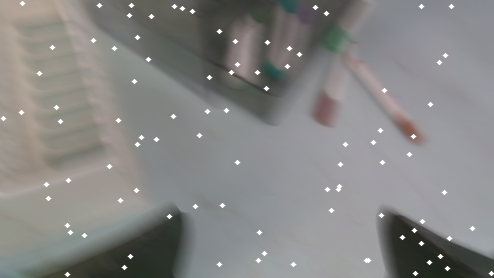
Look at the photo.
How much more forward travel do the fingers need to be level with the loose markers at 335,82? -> around 0.242 m
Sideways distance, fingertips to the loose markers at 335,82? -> right by 0.057 m
